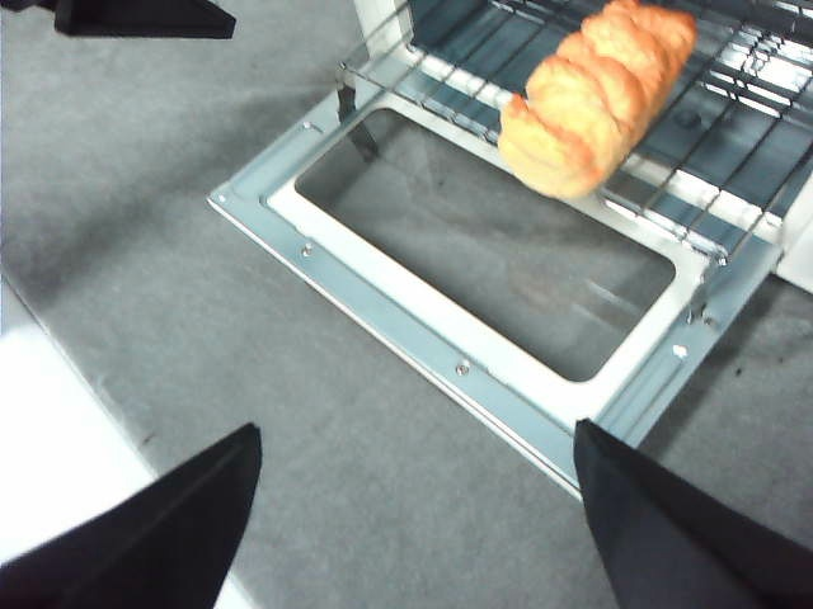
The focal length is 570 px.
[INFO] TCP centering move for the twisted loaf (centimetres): 8 to the right, then 7 up
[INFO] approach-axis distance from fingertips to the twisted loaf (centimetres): 16
